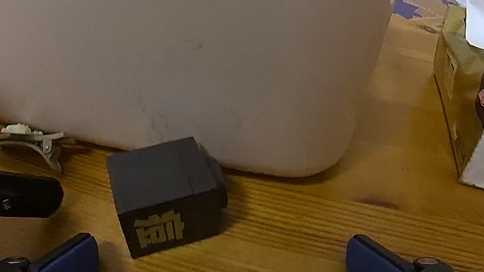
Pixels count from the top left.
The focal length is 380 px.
<question>In the wrist camera image, which vertical direction is the beige bin near (228, 20) from the black box near (169, 189)? Reply with down or up.</question>
<answer>Up</answer>
<question>At a 2.9 cm opening, is the black box near (169, 189) too wide for the gripper fingers?</question>
<answer>Yes</answer>
